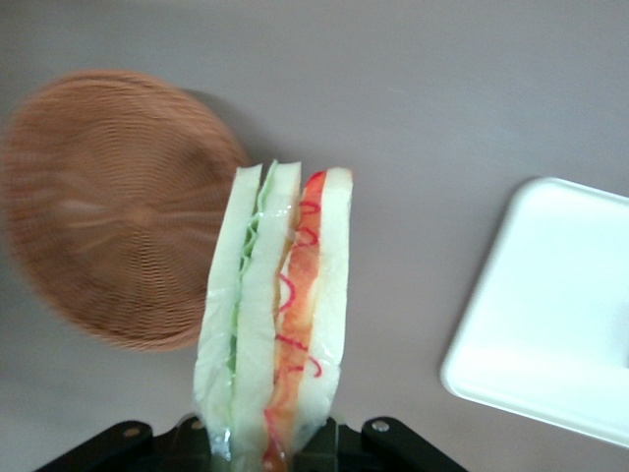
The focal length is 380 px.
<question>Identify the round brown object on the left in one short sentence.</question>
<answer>It is a woven wicker basket.</answer>
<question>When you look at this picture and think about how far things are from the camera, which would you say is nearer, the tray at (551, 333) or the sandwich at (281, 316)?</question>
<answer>The sandwich.</answer>
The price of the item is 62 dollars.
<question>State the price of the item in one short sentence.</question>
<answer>The item's price is 62 dollars.</answer>
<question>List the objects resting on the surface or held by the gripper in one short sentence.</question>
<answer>There is a wicker basket, a wrapped sandwich and a white tray.</answer>
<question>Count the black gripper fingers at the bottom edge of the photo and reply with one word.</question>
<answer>Two</answer>
